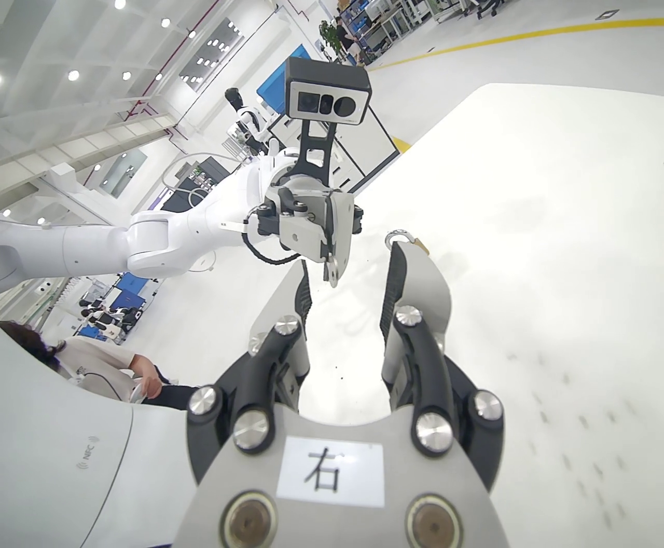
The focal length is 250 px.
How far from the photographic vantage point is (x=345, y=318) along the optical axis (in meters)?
0.388

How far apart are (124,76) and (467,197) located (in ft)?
21.677

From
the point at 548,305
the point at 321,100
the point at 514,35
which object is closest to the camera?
the point at 321,100

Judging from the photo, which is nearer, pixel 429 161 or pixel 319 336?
pixel 319 336

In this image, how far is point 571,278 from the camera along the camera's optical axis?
0.696ft

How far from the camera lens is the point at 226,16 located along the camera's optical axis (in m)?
4.542

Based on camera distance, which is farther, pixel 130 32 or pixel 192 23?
pixel 192 23

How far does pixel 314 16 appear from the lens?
4686 mm

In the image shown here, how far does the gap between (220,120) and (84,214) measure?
10.710ft

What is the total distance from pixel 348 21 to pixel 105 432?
19.893ft

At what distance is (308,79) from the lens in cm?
18.0

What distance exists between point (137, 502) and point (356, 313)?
0.364 metres

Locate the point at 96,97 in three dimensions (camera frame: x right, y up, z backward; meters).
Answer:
(-4.454, 2.927, -4.010)

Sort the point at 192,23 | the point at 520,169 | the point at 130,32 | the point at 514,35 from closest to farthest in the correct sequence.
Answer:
the point at 520,169 < the point at 514,35 < the point at 130,32 < the point at 192,23

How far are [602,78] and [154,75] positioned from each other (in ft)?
22.840

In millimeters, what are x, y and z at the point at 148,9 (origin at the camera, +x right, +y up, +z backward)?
(-3103, 4017, -3482)

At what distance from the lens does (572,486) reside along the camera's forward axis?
0.462 ft

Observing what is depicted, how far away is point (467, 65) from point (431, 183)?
2.982 meters

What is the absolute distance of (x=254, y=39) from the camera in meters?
4.787

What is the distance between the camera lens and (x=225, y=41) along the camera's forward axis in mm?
4743

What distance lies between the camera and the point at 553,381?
18.2 cm

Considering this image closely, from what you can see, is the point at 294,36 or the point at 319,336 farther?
the point at 294,36

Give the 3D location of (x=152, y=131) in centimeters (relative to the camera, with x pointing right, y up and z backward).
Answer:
(-402.9, 274.1, -502.9)
